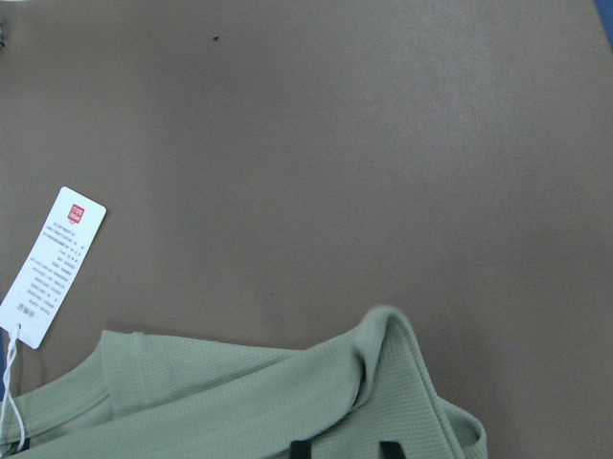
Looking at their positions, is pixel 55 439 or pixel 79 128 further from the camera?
pixel 79 128

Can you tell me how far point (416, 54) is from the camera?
252 mm

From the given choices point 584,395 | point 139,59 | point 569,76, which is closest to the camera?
point 584,395

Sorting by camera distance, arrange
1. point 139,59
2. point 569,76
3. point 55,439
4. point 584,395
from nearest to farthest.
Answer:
point 584,395, point 569,76, point 55,439, point 139,59

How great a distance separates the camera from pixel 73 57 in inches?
12.25

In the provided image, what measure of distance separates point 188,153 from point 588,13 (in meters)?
0.238

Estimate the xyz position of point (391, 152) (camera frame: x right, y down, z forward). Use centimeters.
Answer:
(4.7, -4.2, 24.7)

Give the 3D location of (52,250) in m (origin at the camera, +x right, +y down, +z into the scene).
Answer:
(-0.168, 0.014, 0.291)

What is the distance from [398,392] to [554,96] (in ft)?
0.563

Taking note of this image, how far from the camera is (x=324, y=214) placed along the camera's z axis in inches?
9.88

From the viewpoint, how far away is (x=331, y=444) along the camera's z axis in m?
0.220

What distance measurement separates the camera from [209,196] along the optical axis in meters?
0.270

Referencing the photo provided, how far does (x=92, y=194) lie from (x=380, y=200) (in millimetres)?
187

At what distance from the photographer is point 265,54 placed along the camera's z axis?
276mm

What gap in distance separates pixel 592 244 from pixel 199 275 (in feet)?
0.689

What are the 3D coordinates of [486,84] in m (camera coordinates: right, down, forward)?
(0.097, -0.078, 0.241)

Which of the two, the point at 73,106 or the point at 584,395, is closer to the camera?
the point at 584,395

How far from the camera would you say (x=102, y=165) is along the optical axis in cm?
29.2

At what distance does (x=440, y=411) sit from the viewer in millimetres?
198

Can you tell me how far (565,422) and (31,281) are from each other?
1.048ft

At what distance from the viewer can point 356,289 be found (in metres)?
0.240

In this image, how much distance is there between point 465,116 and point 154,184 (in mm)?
189

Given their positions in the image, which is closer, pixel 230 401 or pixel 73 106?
pixel 230 401
